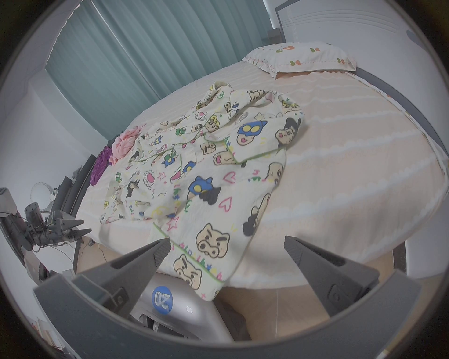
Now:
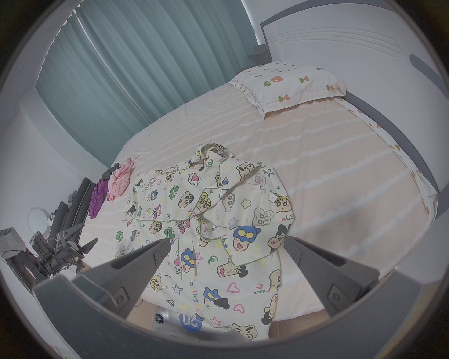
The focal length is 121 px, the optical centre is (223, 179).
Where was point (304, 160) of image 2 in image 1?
[316, 103]
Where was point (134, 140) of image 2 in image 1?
[142, 115]
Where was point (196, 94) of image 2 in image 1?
[208, 73]
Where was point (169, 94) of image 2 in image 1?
[181, 72]
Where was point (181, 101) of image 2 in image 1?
[191, 79]
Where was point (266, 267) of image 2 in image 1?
[283, 191]
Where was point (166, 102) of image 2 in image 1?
[177, 81]
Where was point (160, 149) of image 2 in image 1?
[168, 113]
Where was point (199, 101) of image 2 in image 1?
[210, 76]
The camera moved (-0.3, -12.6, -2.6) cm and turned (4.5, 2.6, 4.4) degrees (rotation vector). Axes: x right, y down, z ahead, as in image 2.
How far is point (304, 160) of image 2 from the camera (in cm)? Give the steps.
Same point in image 1: (316, 103)
Lens distortion: too large to triangulate
Depth ~ 25.4 cm
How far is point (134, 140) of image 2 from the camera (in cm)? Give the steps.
Same point in image 1: (142, 115)
Lens distortion: too large to triangulate
Depth ~ 110.5 cm
